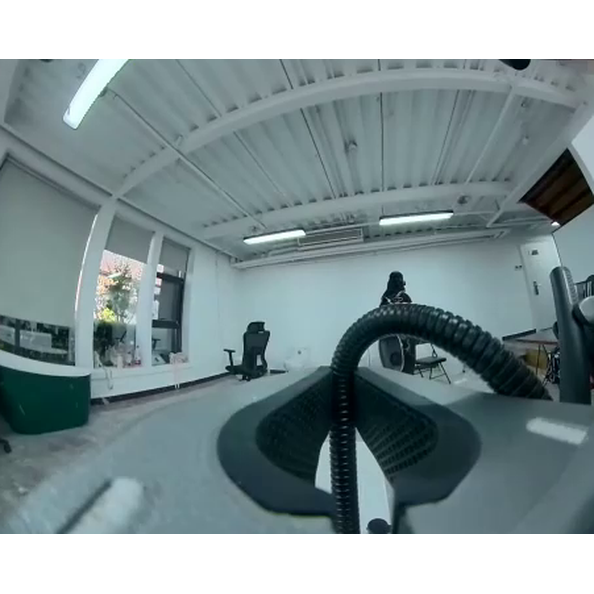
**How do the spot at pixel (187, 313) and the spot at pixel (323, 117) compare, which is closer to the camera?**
The spot at pixel (323, 117)

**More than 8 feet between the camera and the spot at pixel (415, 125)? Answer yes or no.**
No

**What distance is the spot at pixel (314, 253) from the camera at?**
Approximately 12.5 feet

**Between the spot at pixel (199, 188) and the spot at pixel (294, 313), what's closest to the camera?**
The spot at pixel (199, 188)

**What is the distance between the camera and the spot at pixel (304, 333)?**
Approximately 13.3 feet

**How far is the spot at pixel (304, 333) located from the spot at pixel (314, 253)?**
Approximately 5.4 feet

